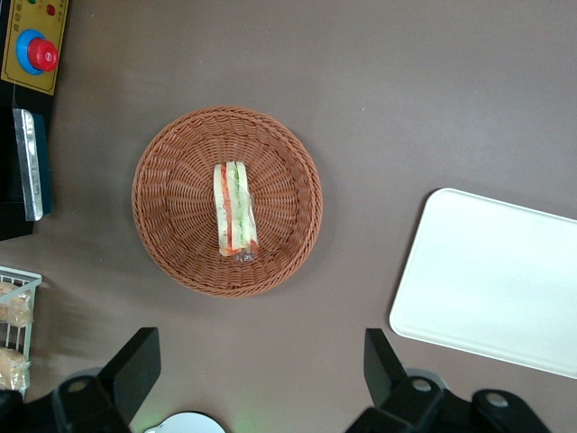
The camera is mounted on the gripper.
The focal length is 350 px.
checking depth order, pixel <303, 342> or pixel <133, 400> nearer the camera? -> Pixel <133, 400>.
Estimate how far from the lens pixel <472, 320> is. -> 602 mm.
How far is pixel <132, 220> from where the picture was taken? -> 596 mm.
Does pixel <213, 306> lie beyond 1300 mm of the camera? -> No.
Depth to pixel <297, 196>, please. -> 564 mm.
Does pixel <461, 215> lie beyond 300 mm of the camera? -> Yes.
